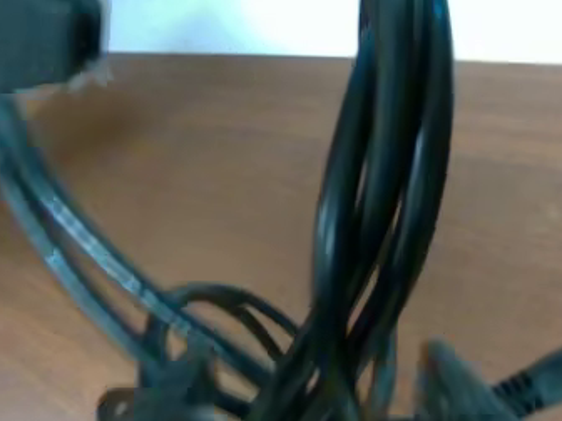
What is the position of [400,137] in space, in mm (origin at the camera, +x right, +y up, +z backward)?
(20, 12, -88)

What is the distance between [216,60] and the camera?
867mm

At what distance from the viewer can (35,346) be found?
617 millimetres

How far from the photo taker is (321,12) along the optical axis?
0.685 meters

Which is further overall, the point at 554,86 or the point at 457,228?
the point at 554,86

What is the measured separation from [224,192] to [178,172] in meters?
0.097

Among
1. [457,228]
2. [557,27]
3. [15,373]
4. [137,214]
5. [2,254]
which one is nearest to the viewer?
[457,228]

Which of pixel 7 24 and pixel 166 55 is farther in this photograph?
pixel 166 55

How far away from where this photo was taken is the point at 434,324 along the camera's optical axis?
1.430 ft

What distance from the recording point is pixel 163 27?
90.4 cm

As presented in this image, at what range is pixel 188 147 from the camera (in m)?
0.742

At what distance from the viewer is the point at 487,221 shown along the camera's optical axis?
473 mm

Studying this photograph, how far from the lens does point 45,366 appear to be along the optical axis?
592mm

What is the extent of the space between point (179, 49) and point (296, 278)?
56.1 centimetres

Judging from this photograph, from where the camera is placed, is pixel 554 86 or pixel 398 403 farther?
pixel 554 86

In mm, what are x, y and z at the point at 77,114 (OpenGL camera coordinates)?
(-345, 166, -944)

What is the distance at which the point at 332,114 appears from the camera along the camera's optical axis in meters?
0.659

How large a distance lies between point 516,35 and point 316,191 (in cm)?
27.3

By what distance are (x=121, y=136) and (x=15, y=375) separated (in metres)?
0.372

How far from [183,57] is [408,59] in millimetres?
893

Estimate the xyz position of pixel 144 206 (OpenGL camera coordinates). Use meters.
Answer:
(-0.170, 0.006, -0.698)

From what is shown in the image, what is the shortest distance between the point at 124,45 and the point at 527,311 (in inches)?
34.09

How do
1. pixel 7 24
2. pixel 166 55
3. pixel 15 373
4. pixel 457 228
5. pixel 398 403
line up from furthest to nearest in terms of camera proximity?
1. pixel 166 55
2. pixel 15 373
3. pixel 457 228
4. pixel 398 403
5. pixel 7 24
